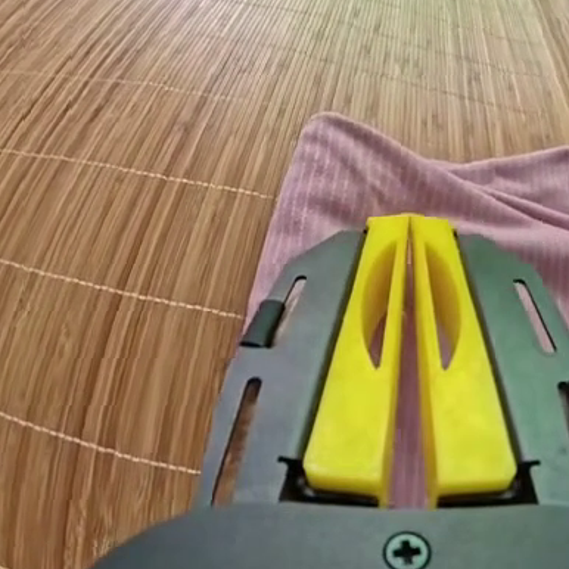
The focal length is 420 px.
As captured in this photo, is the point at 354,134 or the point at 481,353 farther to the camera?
the point at 354,134

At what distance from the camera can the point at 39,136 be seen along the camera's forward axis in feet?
0.832

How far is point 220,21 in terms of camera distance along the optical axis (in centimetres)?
30.8

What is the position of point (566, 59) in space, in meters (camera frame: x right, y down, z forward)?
(0.289, -0.239, 0.327)

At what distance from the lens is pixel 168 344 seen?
0.669 ft

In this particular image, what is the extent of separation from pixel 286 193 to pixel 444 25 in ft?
0.939

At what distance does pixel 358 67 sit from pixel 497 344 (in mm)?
286

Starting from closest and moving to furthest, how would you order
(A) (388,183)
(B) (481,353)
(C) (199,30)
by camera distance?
(B) (481,353), (A) (388,183), (C) (199,30)

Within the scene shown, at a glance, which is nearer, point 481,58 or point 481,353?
point 481,353

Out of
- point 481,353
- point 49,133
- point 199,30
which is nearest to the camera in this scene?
point 481,353

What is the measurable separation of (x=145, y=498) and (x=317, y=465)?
144mm

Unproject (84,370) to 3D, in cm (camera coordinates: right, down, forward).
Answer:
(-9.9, 4.3, 19.6)

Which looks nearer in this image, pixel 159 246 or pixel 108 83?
pixel 159 246

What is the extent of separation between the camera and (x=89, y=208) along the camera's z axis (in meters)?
0.232

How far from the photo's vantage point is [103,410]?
0.190 m

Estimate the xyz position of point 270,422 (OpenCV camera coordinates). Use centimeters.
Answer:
(-0.3, 2.5, 7.4)

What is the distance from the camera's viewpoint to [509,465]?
0.194 ft

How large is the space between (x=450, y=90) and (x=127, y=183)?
0.825 ft

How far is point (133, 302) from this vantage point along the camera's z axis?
21.1 centimetres

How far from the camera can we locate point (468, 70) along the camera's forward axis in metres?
0.308

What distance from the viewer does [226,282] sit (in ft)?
0.715

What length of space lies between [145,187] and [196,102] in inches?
2.94

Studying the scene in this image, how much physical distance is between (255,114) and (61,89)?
0.498 ft
